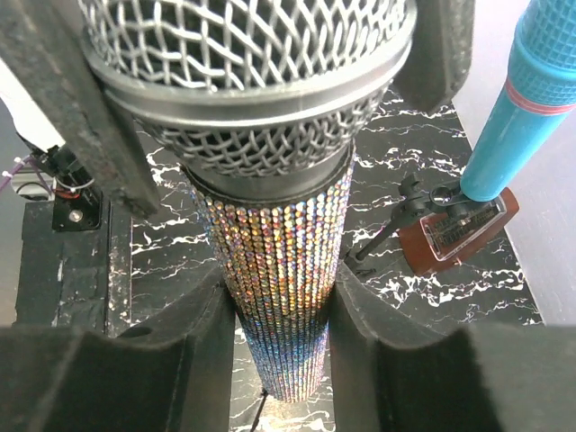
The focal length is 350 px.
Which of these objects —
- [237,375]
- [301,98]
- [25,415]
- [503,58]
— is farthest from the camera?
[503,58]

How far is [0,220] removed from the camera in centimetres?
54.5

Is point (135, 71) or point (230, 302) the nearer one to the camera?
point (135, 71)

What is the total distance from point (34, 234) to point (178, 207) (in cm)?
22.1

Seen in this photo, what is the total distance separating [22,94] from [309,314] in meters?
0.449

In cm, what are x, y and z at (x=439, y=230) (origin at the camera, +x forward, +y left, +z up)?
(57.8, -24.8, -1.8)

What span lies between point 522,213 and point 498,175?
0.529 metres

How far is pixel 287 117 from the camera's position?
0.052 metres

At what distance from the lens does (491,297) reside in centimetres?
63.9

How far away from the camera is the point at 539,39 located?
134 mm

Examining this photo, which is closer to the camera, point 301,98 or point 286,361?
point 301,98

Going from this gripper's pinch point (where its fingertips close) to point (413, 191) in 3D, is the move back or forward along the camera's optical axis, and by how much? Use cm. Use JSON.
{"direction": "forward", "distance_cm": 16.4}

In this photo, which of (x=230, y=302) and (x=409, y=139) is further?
(x=409, y=139)

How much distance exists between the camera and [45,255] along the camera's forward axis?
53.5 cm

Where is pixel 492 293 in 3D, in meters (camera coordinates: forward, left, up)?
(0.642, -0.375, -0.136)

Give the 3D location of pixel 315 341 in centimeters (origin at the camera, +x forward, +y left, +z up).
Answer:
(13.2, -1.0, -4.6)

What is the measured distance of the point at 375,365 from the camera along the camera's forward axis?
0.060 m

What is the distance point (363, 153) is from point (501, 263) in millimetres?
341

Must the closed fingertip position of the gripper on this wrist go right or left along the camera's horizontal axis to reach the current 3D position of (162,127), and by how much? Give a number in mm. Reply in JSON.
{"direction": "left", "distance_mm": 18}

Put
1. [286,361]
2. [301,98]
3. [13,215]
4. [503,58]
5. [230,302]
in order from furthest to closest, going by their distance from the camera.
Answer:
[503,58]
[13,215]
[286,361]
[230,302]
[301,98]

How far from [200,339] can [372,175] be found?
0.667 meters

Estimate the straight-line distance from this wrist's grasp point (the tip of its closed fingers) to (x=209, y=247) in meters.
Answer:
0.455

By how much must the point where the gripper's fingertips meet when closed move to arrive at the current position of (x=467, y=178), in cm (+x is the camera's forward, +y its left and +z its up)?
(12.6, -14.2, 5.2)

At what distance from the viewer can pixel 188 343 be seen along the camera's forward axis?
0.212ft

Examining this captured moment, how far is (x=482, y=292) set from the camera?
640 mm

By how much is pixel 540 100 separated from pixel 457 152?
669mm

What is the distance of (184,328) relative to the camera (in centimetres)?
7.6
